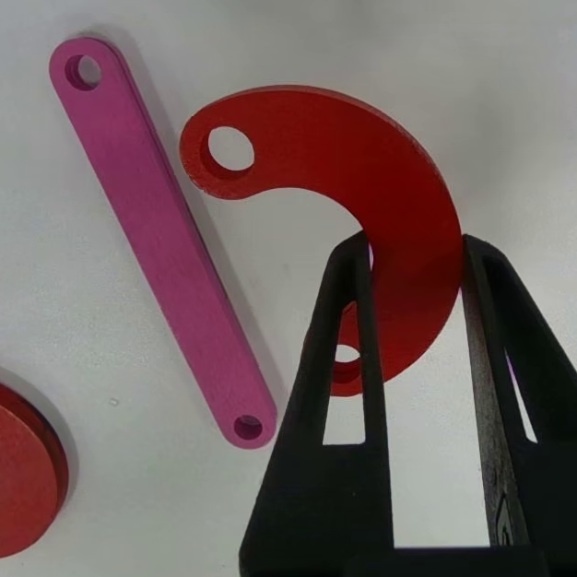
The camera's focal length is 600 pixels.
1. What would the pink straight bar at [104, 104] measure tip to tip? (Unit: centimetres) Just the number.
12.8
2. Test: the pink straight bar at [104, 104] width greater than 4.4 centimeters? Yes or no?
no
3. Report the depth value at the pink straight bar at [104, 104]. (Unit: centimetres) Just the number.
15.8
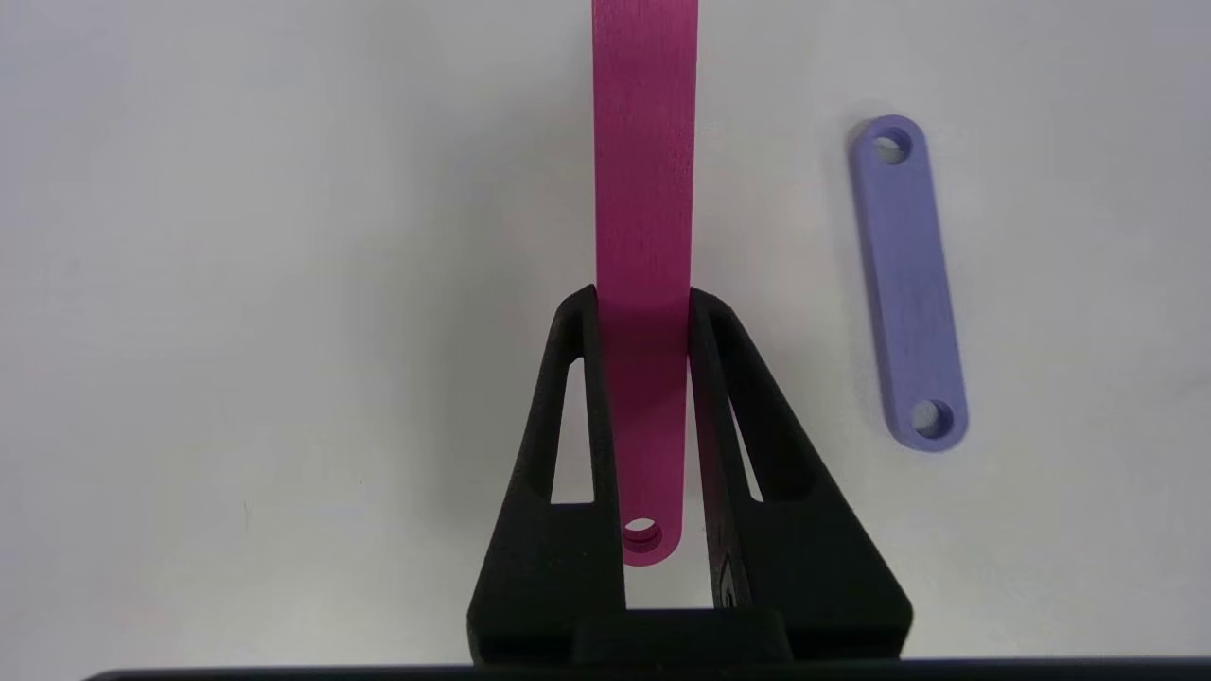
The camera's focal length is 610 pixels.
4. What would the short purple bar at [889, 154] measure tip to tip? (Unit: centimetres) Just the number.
8.7
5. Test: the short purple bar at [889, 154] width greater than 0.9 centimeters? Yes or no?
yes
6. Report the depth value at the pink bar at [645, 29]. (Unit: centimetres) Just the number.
10.3
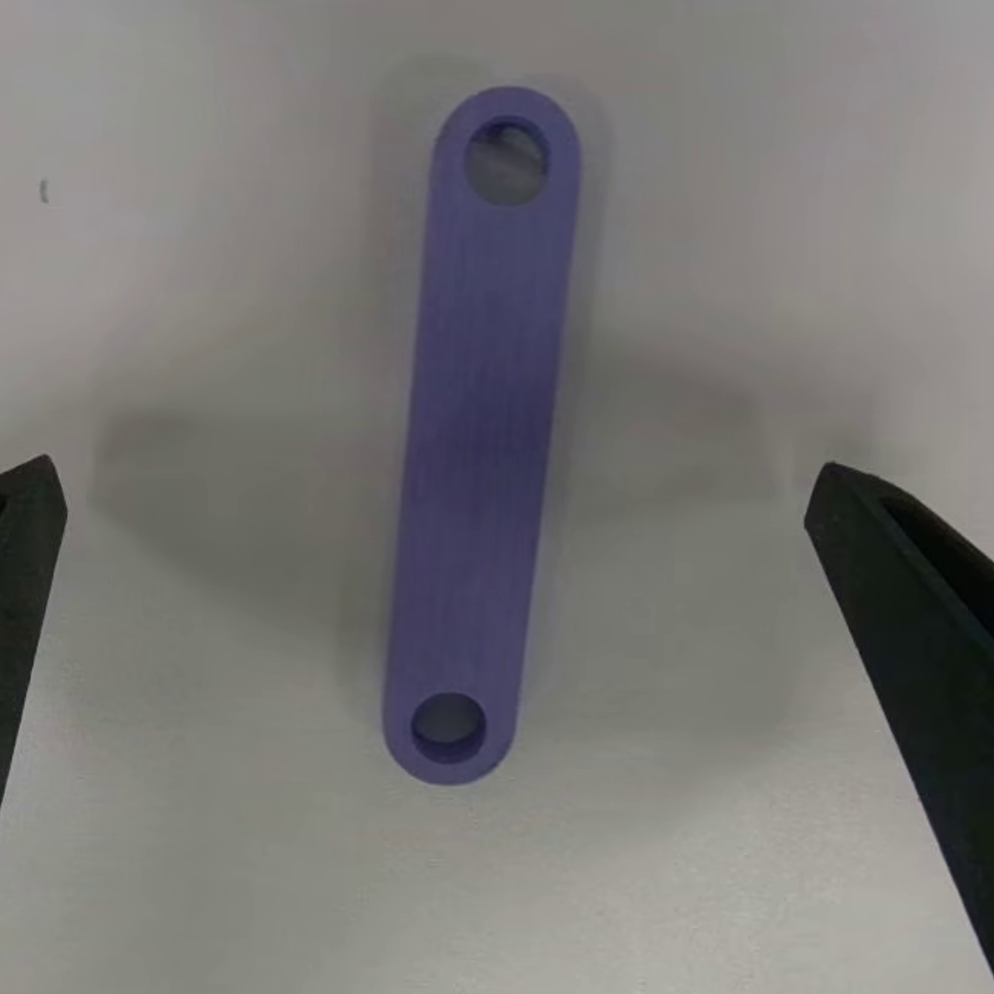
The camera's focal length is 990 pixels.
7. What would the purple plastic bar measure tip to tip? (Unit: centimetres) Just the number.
8.7
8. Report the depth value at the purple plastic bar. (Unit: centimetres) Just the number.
11.8
